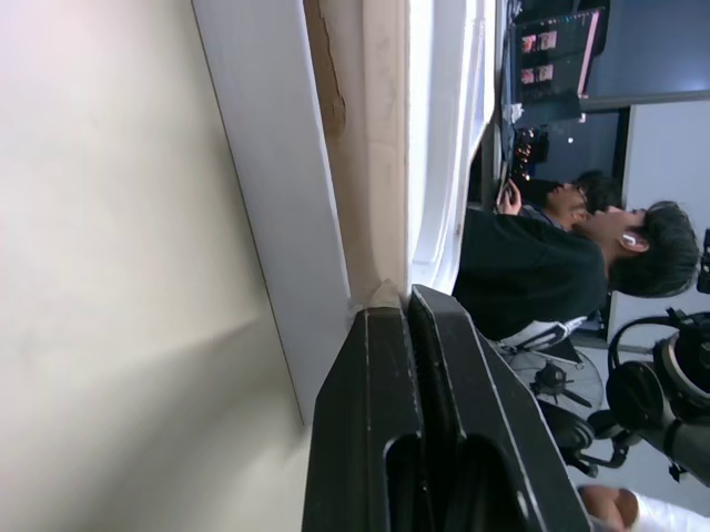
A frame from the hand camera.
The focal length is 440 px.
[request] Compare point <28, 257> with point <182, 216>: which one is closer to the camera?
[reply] Point <28, 257>
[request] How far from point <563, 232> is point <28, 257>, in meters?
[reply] 1.007m
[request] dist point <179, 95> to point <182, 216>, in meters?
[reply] 0.022m
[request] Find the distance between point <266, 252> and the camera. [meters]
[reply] 0.099m
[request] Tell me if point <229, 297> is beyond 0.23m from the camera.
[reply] No
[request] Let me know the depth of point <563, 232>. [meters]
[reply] 0.933m
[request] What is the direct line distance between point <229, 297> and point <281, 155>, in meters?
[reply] 0.032m
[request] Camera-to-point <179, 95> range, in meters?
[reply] 0.081m
